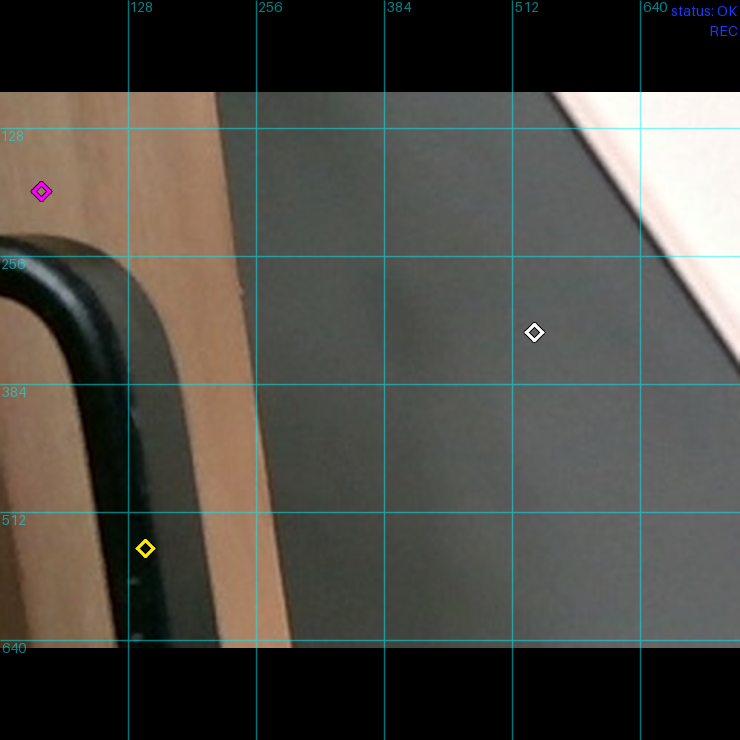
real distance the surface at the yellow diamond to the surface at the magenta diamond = 3.6 inches
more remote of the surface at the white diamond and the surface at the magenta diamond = the surface at the white diamond
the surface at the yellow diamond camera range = 5.1 inches
